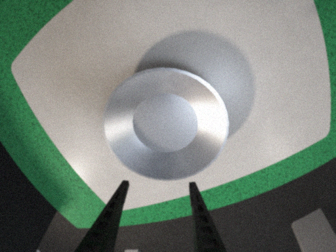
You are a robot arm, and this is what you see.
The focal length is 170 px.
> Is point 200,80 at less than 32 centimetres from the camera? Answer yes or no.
yes
